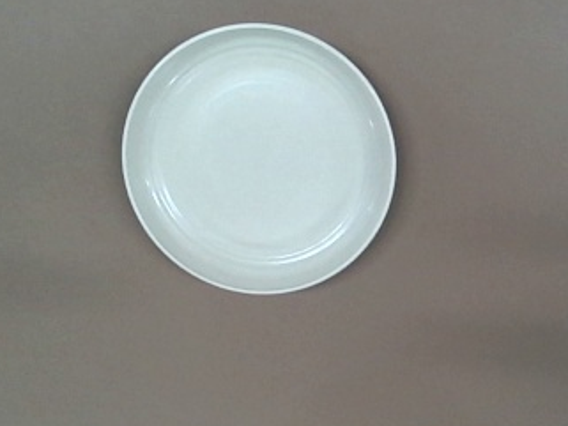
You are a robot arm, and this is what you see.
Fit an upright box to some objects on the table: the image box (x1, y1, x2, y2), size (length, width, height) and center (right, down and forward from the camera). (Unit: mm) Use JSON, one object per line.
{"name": "white plate", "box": [122, 23, 396, 293], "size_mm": [195, 194, 19], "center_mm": [-17, -37, 520]}

